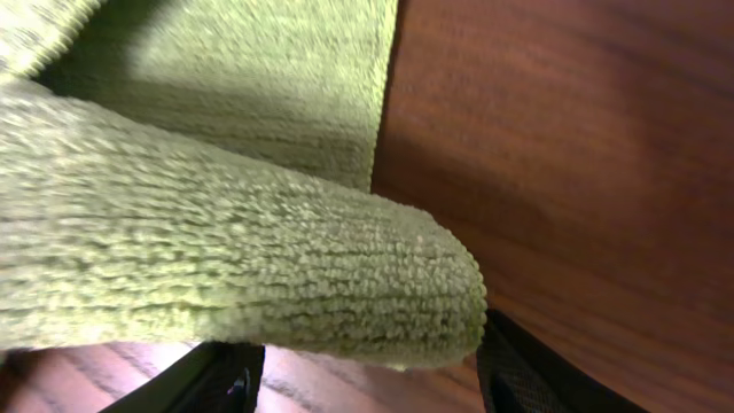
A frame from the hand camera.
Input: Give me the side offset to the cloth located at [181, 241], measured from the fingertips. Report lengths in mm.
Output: Should be 36 mm to the left.
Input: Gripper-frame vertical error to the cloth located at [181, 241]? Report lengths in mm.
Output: Estimate: 33 mm up.
